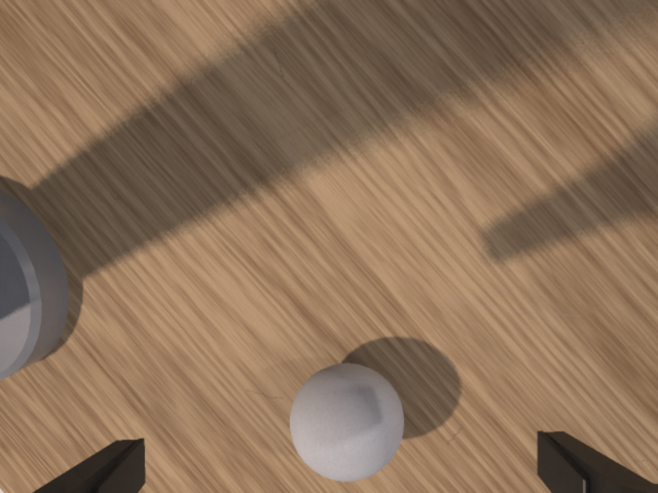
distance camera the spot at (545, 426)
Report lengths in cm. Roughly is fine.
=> roughly 24 centimeters
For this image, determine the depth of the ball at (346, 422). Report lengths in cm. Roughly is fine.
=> roughly 22 centimeters
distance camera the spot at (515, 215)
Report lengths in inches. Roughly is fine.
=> roughly 9 inches
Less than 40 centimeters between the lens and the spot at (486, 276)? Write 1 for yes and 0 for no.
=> 1
